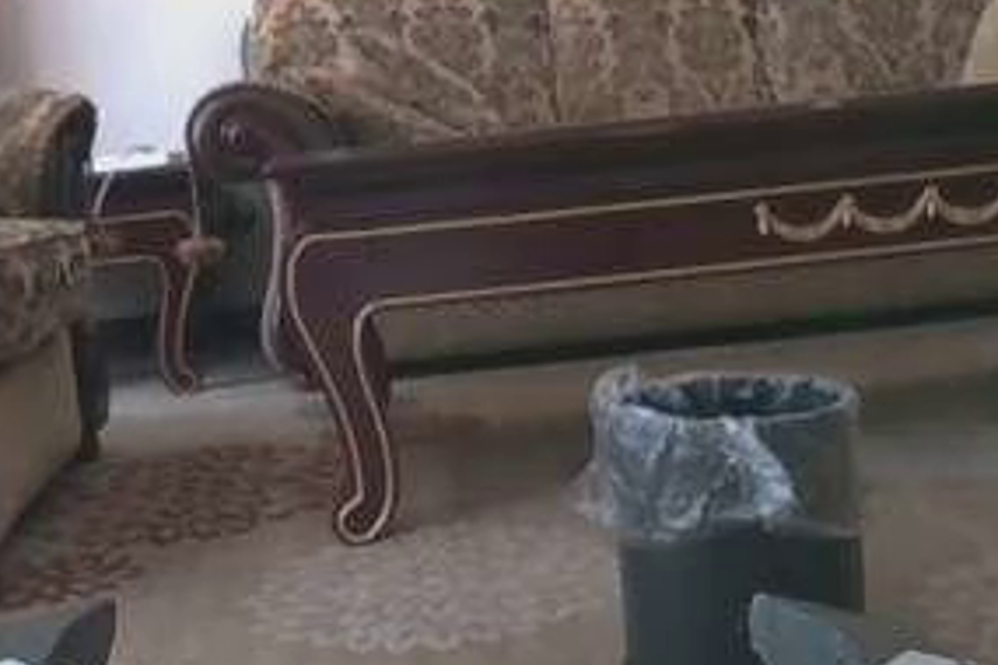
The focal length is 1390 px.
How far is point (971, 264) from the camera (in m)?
2.83
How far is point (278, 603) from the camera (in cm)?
159.6
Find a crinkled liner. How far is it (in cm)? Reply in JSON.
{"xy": [698, 449], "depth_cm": 113.8}
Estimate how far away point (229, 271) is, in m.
3.52
